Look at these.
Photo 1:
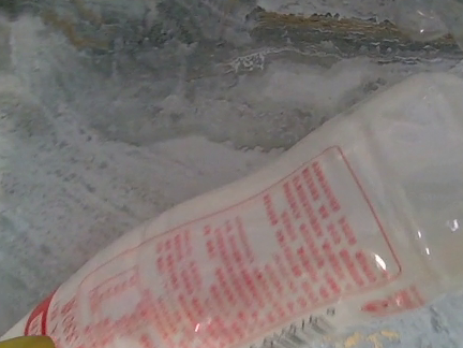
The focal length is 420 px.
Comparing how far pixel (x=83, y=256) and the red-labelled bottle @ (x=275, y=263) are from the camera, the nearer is the red-labelled bottle @ (x=275, y=263).
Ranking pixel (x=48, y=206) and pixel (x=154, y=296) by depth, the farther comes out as pixel (x=48, y=206).
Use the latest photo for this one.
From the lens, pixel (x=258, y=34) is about 0.152 m away.
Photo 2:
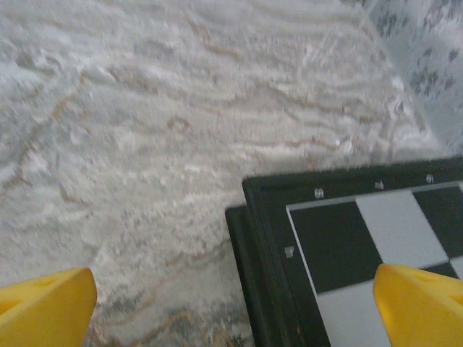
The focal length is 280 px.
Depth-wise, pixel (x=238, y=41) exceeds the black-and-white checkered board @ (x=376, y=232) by 0.116 m.
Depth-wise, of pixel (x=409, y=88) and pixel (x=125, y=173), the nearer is pixel (x=125, y=173).
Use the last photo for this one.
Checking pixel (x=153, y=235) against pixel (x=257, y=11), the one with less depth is pixel (x=153, y=235).
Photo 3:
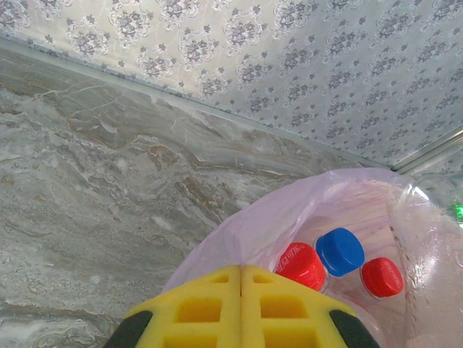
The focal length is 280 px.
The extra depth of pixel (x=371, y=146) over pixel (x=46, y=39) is 0.323 m.
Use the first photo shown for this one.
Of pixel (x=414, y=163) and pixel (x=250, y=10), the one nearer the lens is pixel (x=414, y=163).
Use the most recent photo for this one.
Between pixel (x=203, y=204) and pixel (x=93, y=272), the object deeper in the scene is pixel (x=203, y=204).
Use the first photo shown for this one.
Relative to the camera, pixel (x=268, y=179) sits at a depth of 0.111 m.
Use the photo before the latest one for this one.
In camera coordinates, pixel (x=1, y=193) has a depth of 0.145 m.
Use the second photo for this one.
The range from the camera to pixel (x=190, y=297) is 0.143 m.
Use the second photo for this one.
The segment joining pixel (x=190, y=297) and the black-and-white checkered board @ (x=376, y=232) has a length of 0.099 m.
